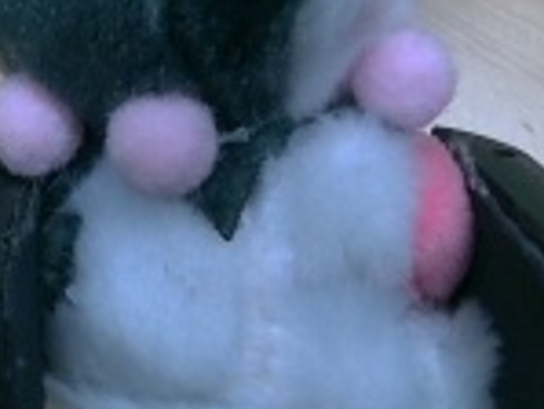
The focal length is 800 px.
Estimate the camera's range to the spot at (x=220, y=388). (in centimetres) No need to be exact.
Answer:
8cm
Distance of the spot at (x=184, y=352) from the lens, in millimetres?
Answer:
75mm
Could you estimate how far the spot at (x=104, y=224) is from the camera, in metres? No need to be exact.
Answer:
0.08m
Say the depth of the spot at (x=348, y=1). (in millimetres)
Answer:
73mm
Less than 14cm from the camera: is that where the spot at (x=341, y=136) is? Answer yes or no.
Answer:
yes
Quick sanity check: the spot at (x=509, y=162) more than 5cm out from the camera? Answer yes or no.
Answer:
yes
